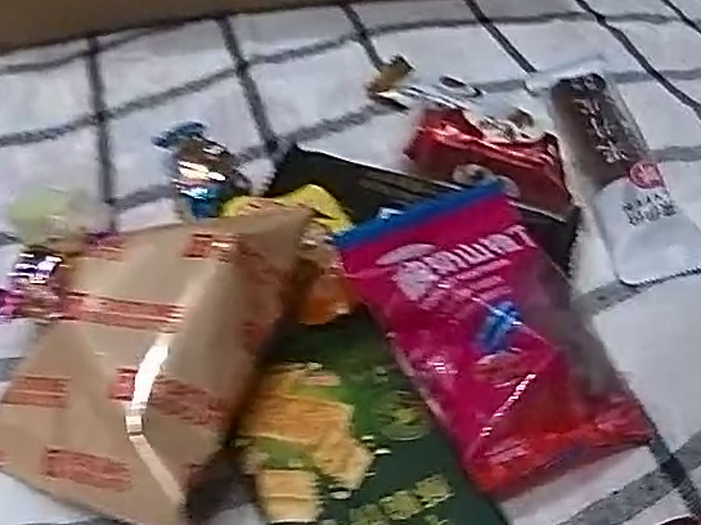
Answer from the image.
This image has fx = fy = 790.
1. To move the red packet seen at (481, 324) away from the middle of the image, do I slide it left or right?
Right
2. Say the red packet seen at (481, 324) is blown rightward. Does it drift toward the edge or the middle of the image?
The edge
